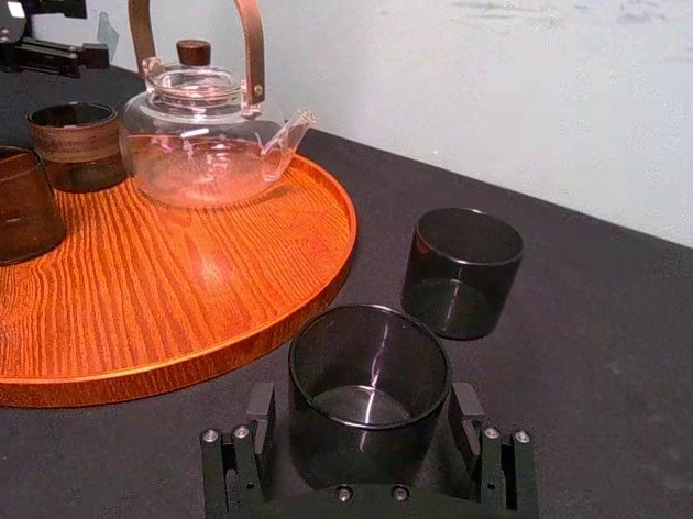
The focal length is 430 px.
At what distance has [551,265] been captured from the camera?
341 mm

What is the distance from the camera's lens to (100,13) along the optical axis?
74.4 centimetres

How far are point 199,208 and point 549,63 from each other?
1.106 feet

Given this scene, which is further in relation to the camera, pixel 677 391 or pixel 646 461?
pixel 677 391

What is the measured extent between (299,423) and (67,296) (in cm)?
18.6

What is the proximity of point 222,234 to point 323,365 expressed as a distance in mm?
170

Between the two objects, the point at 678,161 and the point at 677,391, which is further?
the point at 678,161

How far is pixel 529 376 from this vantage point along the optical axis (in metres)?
0.245

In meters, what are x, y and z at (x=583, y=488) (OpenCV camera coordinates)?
(0.107, 0.104, 0.192)

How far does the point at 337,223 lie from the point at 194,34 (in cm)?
45.5

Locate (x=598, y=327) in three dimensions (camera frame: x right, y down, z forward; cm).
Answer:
(16.8, 4.5, 28.4)

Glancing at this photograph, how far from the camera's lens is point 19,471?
18.3 cm

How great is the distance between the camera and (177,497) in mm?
178

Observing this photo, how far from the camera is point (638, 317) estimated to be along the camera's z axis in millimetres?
295

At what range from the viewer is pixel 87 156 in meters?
0.361

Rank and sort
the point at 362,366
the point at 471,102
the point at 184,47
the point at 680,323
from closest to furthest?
the point at 362,366 < the point at 680,323 < the point at 184,47 < the point at 471,102

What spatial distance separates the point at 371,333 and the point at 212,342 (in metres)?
0.096

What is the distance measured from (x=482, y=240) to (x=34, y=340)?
0.275 m

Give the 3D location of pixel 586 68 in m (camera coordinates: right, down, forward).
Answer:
(0.211, -0.168, 0.378)

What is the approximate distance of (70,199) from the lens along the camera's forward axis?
0.368 m

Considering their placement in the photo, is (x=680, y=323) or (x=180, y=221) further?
(x=180, y=221)

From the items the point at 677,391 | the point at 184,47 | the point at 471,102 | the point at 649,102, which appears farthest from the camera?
the point at 471,102

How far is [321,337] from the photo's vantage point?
19.9cm
